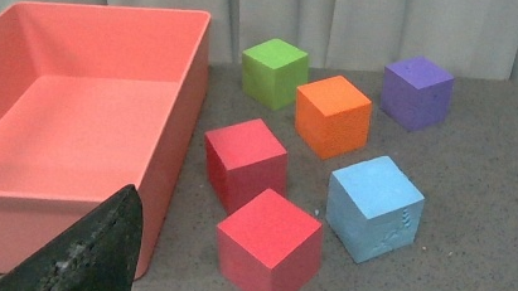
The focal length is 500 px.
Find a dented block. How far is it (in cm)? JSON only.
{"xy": [373, 213], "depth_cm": 40.7}
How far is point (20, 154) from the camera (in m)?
0.534
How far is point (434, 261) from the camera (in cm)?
44.3
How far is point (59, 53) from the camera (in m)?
0.649
